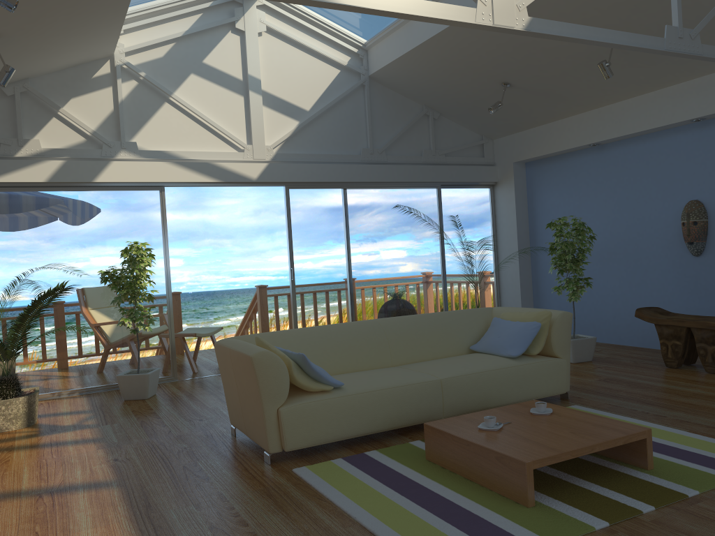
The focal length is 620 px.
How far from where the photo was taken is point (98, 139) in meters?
5.97

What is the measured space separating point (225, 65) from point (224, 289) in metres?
7.17

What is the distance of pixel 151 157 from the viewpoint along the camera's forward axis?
614cm

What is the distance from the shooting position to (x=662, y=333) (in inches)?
215

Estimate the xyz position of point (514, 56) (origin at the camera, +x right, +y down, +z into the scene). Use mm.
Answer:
(1528, -2059, 6037)

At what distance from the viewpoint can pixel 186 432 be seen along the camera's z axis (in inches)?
168

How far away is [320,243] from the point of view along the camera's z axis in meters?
6.99

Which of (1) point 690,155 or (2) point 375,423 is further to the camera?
(1) point 690,155

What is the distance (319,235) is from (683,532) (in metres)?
5.09

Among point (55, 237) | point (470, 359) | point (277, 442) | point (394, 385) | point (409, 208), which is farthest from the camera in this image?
point (409, 208)

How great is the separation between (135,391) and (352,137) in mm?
3675

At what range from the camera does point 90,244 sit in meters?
5.95

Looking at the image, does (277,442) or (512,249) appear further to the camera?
(512,249)

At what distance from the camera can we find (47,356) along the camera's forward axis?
18.9ft

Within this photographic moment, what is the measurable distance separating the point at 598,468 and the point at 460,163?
528cm

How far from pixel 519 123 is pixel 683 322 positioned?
126 inches

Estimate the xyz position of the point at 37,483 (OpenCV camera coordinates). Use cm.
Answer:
(-176, 119, 341)

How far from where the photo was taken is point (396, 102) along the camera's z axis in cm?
749

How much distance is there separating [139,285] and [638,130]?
4.99 meters

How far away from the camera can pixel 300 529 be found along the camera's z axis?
262 centimetres

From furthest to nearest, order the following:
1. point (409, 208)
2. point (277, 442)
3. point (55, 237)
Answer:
point (409, 208) → point (55, 237) → point (277, 442)

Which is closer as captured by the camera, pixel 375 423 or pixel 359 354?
pixel 375 423

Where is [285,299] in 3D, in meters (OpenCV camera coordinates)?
(-1.56, 0.69, 13.39)
